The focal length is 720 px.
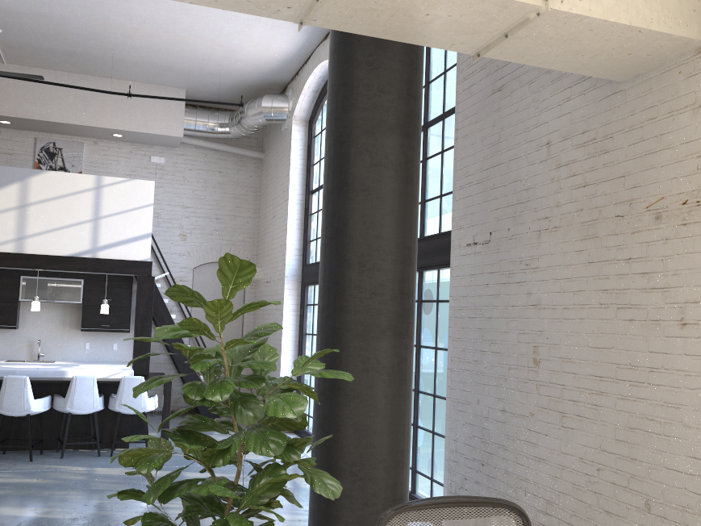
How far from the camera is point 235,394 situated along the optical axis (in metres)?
1.53

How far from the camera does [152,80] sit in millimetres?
11553

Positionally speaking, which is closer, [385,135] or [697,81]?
[697,81]

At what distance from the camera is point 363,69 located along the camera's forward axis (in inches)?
147

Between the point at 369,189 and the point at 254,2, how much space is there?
3.57ft

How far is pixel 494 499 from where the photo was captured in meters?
2.47

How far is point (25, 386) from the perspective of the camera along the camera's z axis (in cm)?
800

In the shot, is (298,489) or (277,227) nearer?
(298,489)

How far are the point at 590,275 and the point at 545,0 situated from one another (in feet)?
5.23

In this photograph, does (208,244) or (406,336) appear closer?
(406,336)

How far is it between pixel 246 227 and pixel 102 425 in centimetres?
499

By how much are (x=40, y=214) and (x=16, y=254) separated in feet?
1.93

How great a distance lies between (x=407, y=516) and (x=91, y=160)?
11108mm

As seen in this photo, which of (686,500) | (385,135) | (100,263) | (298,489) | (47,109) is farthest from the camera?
(47,109)

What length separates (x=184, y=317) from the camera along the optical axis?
41.0 feet

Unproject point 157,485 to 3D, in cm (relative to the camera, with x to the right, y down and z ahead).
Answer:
(-39, 45, 144)

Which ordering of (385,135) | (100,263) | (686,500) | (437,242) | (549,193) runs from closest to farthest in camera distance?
(686,500), (385,135), (549,193), (437,242), (100,263)

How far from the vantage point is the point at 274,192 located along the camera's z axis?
11.8m

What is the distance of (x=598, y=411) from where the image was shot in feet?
12.4

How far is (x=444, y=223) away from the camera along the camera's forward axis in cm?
642

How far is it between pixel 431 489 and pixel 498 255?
8.29 ft

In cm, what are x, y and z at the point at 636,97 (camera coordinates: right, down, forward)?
(147, -85, 365)

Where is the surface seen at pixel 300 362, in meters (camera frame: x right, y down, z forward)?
(-0.11, 0.22, 1.57)
